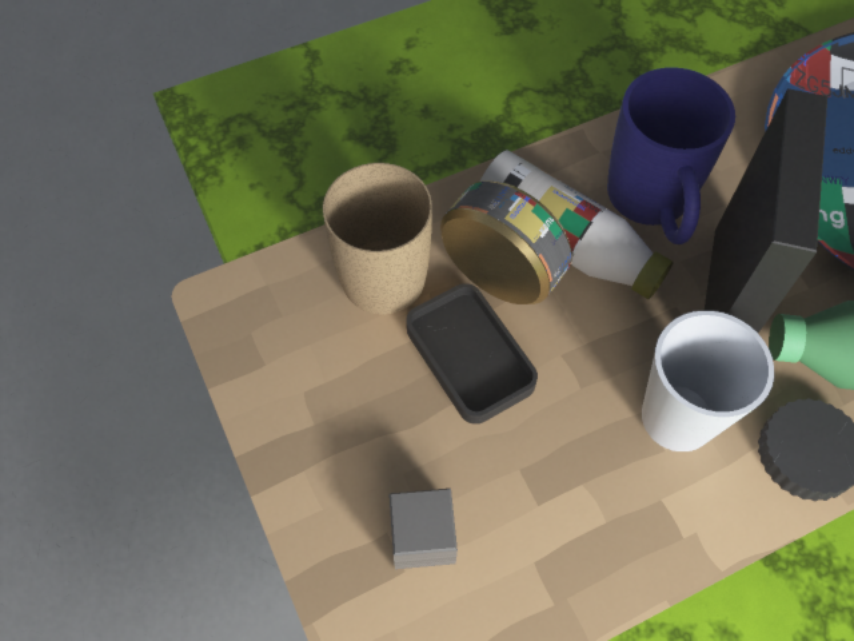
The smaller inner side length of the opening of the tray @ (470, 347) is 5.0cm.
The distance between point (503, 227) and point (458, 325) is 8.8cm.
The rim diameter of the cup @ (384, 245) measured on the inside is 6.5cm.
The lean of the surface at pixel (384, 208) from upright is 3 deg.
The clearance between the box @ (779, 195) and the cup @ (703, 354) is 0.9cm.
